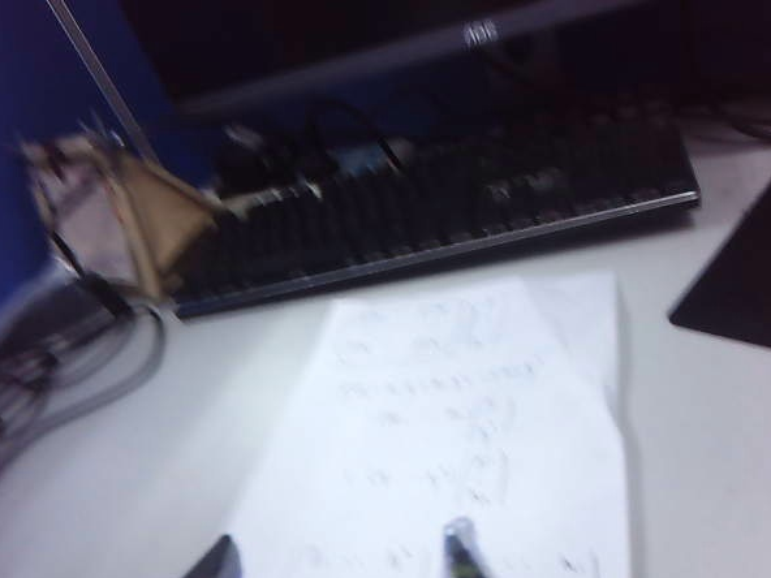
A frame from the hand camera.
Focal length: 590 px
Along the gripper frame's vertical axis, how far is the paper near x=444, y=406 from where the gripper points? It's 14.7 centimetres down.
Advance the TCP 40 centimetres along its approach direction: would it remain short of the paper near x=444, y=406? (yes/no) No.
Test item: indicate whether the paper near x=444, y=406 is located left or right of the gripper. Right, I think.
